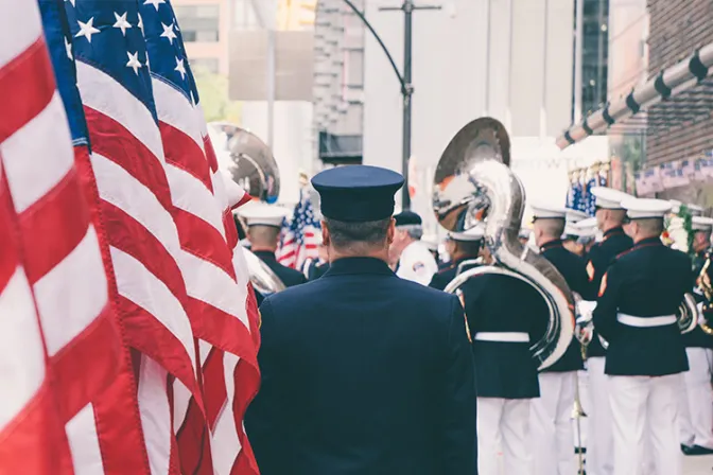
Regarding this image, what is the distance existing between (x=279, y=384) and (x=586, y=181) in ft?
64.1

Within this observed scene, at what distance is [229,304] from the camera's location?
159 inches

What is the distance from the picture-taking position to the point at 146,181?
3.47 metres

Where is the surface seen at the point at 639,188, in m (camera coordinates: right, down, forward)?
(4.58, -0.80, 20.92)

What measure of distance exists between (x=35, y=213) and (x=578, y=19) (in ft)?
106

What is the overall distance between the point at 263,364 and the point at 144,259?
0.81m

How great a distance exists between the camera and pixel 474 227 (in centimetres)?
966

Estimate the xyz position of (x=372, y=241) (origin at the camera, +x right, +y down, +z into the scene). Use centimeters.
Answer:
(5, 1, 404)

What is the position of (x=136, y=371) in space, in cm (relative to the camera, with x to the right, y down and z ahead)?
(-58, 35, 338)

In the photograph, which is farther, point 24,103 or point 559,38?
point 559,38

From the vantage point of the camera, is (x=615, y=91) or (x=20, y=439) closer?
(x=20, y=439)

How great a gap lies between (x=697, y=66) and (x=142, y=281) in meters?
12.2

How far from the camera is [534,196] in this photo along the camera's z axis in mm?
28562

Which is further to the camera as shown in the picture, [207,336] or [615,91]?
[615,91]

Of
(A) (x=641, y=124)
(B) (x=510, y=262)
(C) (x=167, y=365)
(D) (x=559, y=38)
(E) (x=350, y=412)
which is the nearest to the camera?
(C) (x=167, y=365)

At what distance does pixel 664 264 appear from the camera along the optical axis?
30.9 feet

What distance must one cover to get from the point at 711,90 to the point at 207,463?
13.6m

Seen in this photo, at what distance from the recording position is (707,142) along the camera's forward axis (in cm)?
1805

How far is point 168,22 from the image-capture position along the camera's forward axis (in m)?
4.02

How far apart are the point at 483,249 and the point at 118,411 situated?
6801 millimetres

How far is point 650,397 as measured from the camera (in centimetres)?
990

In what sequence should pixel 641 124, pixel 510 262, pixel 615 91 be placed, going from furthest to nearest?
pixel 615 91, pixel 641 124, pixel 510 262

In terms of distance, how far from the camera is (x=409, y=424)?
3.89m
